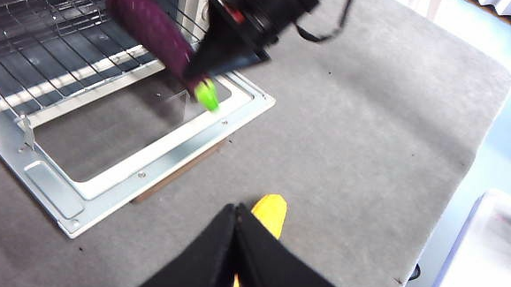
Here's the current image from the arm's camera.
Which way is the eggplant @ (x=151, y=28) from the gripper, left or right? left
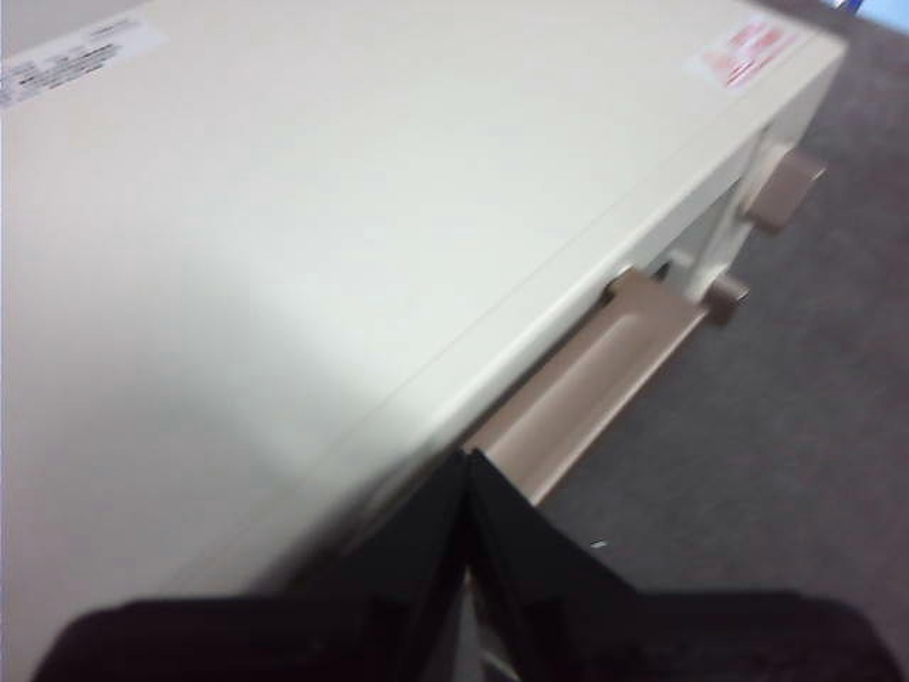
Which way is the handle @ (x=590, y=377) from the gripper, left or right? right
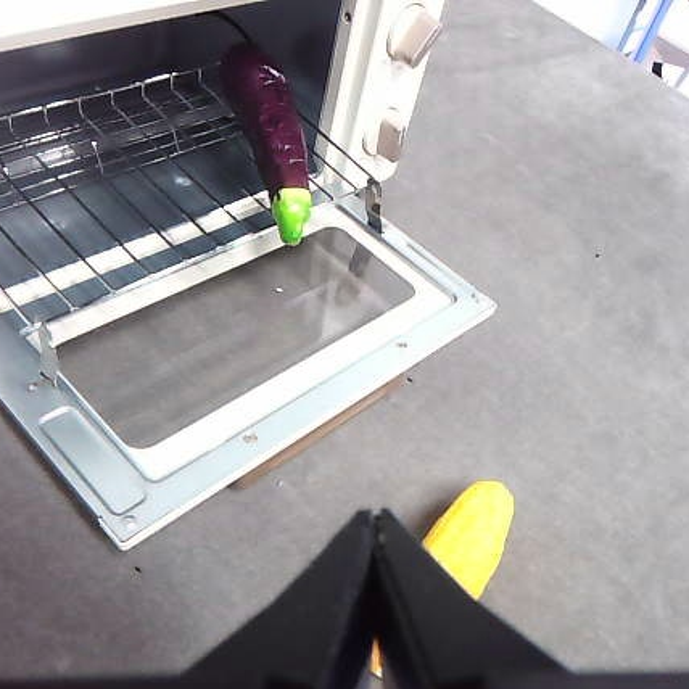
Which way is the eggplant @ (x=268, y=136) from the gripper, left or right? left
